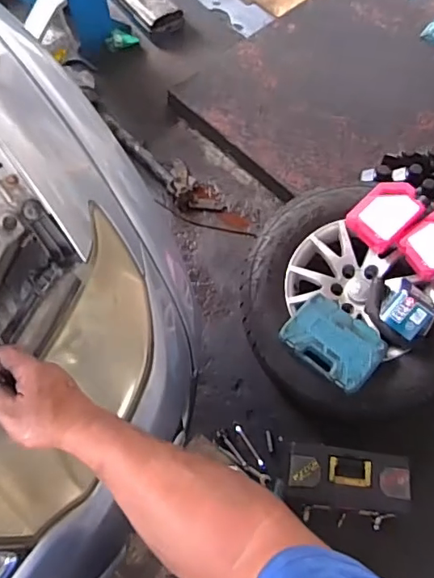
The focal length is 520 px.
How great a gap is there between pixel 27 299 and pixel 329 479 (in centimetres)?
111.4

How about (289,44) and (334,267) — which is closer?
(334,267)

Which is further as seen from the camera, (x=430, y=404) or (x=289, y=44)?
(x=289, y=44)

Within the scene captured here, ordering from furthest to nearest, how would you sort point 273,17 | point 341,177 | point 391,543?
point 273,17 > point 341,177 > point 391,543

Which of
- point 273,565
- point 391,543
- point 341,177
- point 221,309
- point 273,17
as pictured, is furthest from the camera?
point 273,17

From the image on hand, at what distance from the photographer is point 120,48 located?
2285mm

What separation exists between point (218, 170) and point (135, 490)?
1782 millimetres

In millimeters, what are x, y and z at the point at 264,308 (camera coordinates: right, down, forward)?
(145, 58, 1549)

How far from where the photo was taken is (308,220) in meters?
1.627

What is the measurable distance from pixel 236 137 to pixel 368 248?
2.413ft

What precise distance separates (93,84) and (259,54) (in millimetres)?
734

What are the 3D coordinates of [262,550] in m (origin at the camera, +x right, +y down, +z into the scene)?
(0.037, 0.211, 0.416)

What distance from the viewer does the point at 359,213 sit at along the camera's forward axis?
60.31 inches

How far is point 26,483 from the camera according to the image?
0.664 metres

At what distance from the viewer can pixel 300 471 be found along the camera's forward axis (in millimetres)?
1465

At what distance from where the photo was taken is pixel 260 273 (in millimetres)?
1603

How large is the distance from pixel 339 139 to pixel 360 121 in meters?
0.106

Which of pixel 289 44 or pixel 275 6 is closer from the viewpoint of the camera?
pixel 289 44

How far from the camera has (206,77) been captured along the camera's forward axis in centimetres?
227.5

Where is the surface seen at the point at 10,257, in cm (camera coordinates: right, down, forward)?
(-25.5, -3.9, 65.6)

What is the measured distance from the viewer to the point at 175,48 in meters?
2.314

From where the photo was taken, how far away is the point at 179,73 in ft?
7.574

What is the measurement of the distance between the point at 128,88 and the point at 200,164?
55.3 cm
